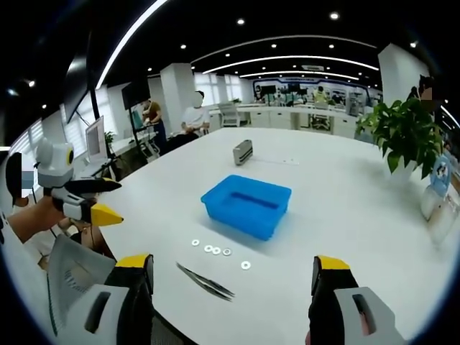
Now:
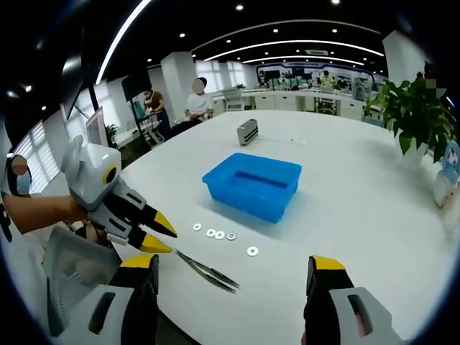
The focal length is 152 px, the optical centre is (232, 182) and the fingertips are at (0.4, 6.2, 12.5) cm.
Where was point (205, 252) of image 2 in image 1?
[203, 265]
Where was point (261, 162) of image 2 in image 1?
[255, 184]
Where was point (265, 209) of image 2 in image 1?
[257, 228]
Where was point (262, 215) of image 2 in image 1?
[254, 233]
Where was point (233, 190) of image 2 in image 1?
[228, 210]
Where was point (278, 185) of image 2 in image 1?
[270, 206]
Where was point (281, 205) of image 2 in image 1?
[271, 225]
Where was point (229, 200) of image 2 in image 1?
[225, 219]
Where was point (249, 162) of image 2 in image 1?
[243, 184]
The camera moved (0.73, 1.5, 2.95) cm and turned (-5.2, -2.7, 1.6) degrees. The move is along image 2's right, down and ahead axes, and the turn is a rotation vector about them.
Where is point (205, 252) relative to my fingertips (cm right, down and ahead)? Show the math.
Same point in image 1: (203, 265)
Lens distortion: too large to triangulate
Depth ≈ 22.1 cm
Right of the camera ≈ -4.3 cm
Down from the camera ≈ 11.1 cm
From the fingertips = (right, down, depth) − fingertips = (-4.3, 11.1, 22.1) − (0.4, 6.2, 12.5) = (-4.7, 4.9, 9.6) cm
Between the fingers? no
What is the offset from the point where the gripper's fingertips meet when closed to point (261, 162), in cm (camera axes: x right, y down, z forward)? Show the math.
Same point in image 1: (255, 184)
Lens distortion: small
Without the rotation = (255, 184) rotated by (5.2, 2.7, -1.6) degrees = (262, 169)
Disparity in y = 169 − 162 = 7 px, too small to triangulate
Depth ≈ 32.6 cm
Right of the camera ≈ 6.5 cm
Down from the camera ≈ -4.5 cm
From the fingertips = (right, down, depth) − fingertips = (6.5, -4.5, 32.6) − (0.4, 6.2, 12.5) = (6.1, -10.7, 20.1) cm
Between the fingers? no
